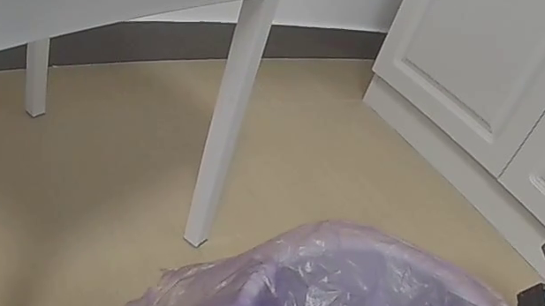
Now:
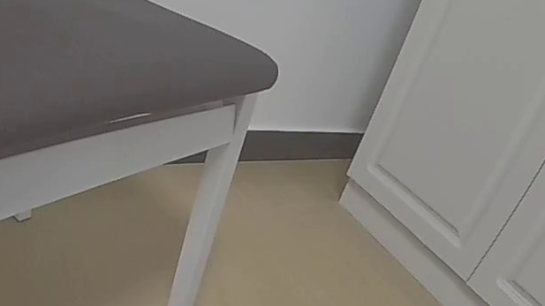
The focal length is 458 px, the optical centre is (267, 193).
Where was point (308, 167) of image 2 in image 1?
[331, 66]
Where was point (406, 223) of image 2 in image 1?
[435, 118]
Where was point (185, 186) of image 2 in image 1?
[207, 80]
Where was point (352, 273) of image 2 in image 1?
[380, 168]
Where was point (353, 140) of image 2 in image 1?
[377, 39]
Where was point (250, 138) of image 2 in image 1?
[276, 25]
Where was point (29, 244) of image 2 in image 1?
[45, 139]
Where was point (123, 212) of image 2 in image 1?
[141, 106]
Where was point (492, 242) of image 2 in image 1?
[526, 137]
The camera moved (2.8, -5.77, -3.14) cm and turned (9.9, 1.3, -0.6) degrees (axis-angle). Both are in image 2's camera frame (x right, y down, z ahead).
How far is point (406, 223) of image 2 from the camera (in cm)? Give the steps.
Same point in image 1: (435, 118)
Lens distortion: too large to triangulate
Depth by eye ≈ 97.7 cm
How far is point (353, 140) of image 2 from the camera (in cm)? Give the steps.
Same point in image 1: (377, 39)
Lens distortion: too large to triangulate
Depth by eye ≈ 138.2 cm
